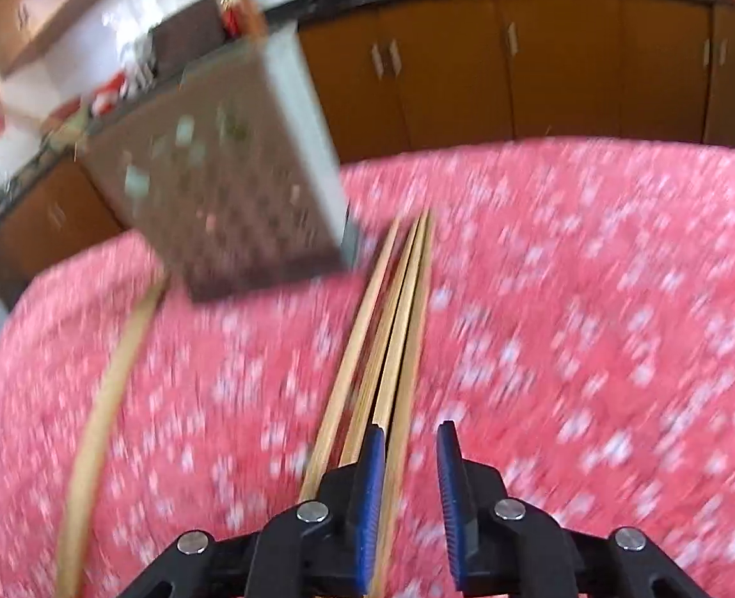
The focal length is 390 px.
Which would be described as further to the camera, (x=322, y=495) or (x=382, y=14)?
(x=382, y=14)

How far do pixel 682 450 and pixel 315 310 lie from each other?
7.81 inches

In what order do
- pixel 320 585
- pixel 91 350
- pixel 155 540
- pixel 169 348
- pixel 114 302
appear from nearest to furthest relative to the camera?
pixel 320 585, pixel 155 540, pixel 169 348, pixel 91 350, pixel 114 302

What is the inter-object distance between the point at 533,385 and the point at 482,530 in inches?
3.90

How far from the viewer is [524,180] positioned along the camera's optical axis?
0.868 ft

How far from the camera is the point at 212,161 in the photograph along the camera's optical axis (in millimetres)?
186

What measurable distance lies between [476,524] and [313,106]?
208 millimetres

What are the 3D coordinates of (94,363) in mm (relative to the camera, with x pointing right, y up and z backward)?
(-225, -45, -263)

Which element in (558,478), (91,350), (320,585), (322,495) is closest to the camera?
(320,585)

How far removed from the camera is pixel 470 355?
0.175 meters

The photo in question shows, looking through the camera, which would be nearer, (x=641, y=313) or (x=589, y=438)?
(x=589, y=438)

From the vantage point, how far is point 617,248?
0.196 meters

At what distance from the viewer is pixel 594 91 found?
106.6 cm

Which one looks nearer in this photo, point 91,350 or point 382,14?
point 91,350

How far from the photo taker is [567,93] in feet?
3.619

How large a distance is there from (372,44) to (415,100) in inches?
9.87

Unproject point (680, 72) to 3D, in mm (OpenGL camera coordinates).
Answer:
(1062, 854, -892)

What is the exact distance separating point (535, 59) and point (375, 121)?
0.597 meters

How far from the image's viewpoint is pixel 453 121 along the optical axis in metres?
1.274

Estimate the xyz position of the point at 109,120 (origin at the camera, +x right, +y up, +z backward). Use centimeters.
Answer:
(-14.0, 9.8, -16.2)

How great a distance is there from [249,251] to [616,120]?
4.765 feet

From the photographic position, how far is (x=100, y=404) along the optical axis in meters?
0.226

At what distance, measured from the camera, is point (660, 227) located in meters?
0.198
